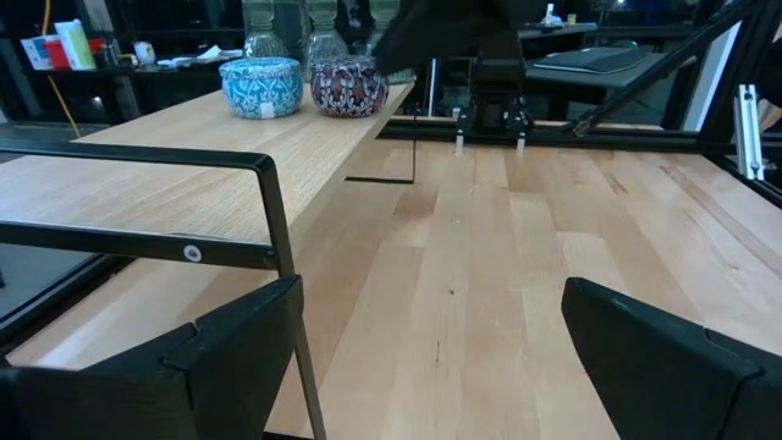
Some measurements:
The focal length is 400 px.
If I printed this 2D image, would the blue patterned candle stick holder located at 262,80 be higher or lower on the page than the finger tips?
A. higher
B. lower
A
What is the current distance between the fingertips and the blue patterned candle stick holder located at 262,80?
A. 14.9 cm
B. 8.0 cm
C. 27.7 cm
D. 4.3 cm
C
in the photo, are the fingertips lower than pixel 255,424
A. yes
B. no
B
